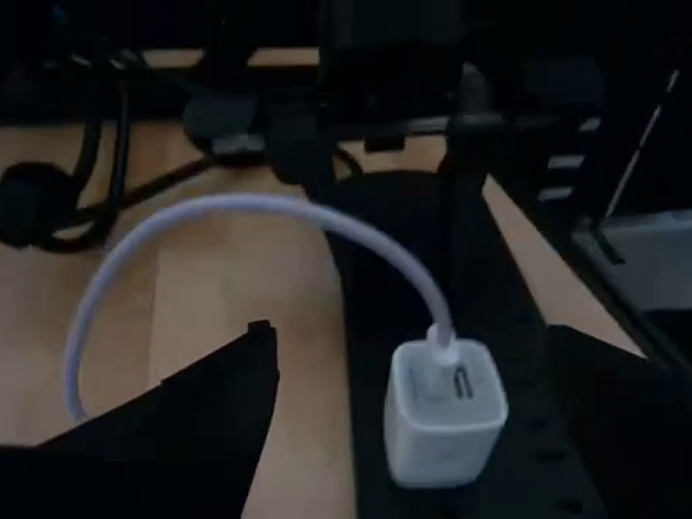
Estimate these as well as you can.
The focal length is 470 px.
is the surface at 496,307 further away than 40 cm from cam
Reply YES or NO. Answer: NO
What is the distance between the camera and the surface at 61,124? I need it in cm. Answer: 39.5
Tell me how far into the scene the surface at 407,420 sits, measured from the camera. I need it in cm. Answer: 15.0
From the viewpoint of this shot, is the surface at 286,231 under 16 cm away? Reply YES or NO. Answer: NO
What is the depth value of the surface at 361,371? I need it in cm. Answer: 20.8
